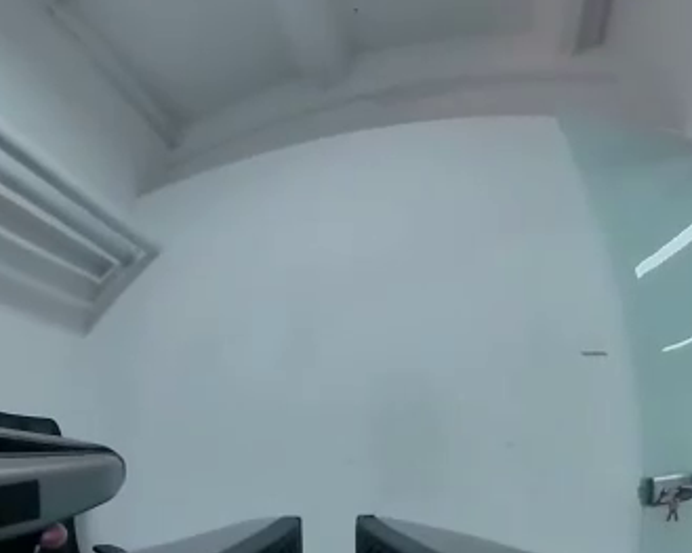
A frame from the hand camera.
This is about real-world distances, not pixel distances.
- Pixel (95, 175) and pixel (360, 366): distance? Tell me briefly.
- ~1.94 meters
- What distance is pixel (99, 114) from the camera at? Tell me briefly.
- 1.76 meters or so.
- Is it pixel (160, 535) or pixel (133, 362) that's farther from the camera? Tell me briefly.
- Looks like pixel (133, 362).
- From the camera, how far is pixel (72, 324)? Tell me briefly.
- 1.42 meters, roughly.
- Can you tell how far pixel (95, 175) is from the camera? Tell me briefly.
- Depth: 1.67 meters.
- At what distance from the camera does pixel (415, 322) appear? Tell me briefly.
- Looks like 1.05 meters.
- Give me the range from the camera to pixel (360, 366). Tell me briefly.
- Looks like 1.02 meters.
